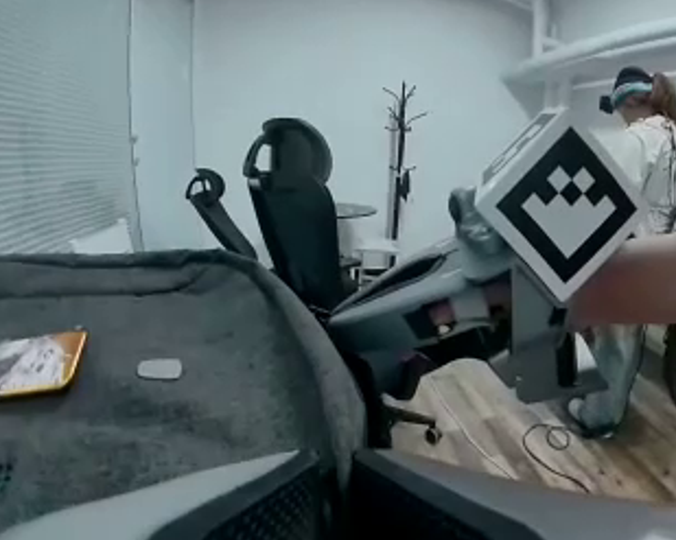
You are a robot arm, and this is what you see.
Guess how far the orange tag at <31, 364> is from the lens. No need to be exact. 5 inches
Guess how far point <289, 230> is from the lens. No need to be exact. 34 inches
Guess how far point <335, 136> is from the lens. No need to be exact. 105 inches
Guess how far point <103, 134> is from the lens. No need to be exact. 44 inches
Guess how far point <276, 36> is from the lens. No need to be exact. 93 inches
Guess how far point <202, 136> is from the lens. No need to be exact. 97 inches
